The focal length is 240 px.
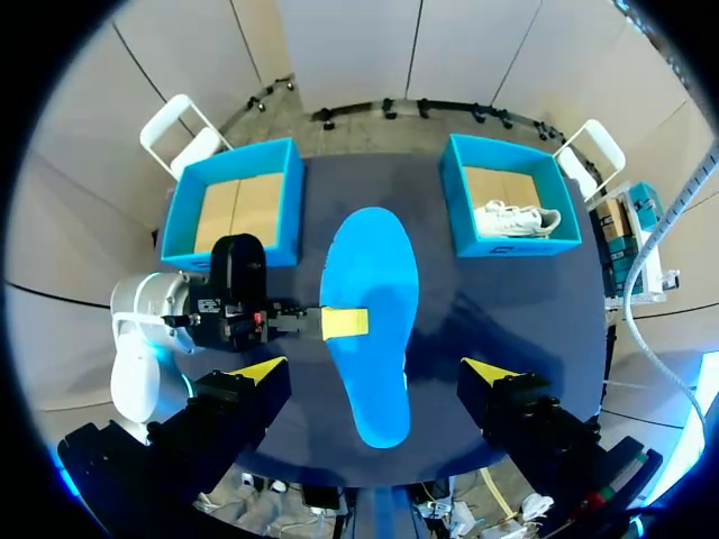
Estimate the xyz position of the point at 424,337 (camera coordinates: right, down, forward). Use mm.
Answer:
(120, 149, 556)

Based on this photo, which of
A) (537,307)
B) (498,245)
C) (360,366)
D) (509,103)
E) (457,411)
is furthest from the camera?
(509,103)

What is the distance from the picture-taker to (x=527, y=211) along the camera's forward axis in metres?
0.514

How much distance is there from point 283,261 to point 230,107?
2.034m

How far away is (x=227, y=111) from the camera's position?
142.1cm

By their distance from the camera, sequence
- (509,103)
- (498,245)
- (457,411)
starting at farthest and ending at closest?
1. (509,103)
2. (457,411)
3. (498,245)

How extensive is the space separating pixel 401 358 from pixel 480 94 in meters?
2.225

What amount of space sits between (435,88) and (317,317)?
6.620ft

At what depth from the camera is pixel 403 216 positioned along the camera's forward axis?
2.005ft

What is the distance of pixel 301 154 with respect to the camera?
1.514 meters

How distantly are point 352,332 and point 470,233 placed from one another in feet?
1.301

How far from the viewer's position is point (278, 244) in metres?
0.443

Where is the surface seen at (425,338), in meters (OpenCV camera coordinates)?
(0.123, 0.152, 0.556)

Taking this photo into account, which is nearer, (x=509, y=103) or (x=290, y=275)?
(x=290, y=275)

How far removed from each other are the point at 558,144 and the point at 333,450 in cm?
305.5

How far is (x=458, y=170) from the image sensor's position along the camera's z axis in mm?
496

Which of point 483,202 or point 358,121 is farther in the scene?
point 358,121

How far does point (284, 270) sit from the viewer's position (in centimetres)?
57.7

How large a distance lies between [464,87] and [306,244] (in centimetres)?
188.5

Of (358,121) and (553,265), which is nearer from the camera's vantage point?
(553,265)

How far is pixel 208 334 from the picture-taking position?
6.97 inches

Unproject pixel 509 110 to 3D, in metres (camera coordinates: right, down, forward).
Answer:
(1.294, -1.595, 1.583)

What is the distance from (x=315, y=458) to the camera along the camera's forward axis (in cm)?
48.6
